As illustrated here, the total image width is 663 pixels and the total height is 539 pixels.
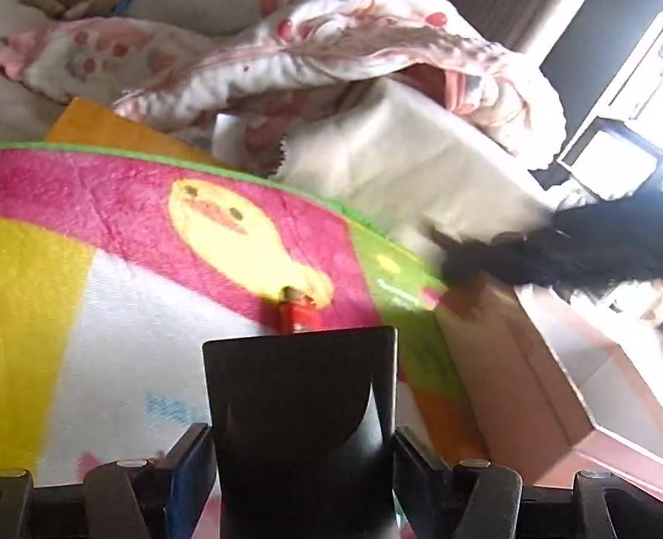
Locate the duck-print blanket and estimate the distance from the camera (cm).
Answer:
(1, 289), 18.9 cm

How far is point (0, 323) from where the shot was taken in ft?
0.578

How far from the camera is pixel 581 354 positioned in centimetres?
48.4

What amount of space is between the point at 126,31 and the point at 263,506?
67.7cm

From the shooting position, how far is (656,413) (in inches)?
16.18

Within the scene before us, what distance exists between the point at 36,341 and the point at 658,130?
3.152 meters

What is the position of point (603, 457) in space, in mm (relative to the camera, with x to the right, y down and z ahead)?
(152, 101, 269)

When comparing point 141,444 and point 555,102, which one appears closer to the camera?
point 141,444

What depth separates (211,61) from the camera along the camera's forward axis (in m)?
0.479

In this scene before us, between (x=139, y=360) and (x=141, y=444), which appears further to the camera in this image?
(x=139, y=360)

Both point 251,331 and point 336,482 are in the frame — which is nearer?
point 336,482

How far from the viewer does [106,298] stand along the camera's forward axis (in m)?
0.221

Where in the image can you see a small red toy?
[295,318]

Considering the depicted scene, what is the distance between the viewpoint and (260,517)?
0.386 ft

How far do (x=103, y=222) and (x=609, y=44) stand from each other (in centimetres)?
115.1

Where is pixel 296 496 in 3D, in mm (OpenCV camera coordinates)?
(-8, 51, 118)

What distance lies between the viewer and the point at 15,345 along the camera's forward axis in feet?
0.567

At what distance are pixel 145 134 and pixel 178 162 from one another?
0.064 m

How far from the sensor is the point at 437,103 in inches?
21.52
